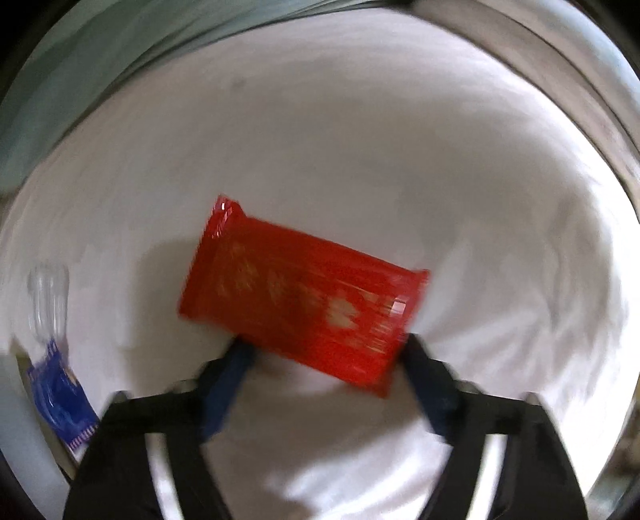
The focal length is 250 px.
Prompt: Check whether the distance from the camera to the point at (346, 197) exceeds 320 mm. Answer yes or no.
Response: No.

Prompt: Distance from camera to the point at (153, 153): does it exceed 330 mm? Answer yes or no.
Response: No.

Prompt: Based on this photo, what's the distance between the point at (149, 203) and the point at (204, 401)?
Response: 137 mm.

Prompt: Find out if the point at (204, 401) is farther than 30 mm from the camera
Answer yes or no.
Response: Yes.

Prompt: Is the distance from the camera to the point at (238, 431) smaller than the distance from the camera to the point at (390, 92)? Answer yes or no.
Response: Yes.

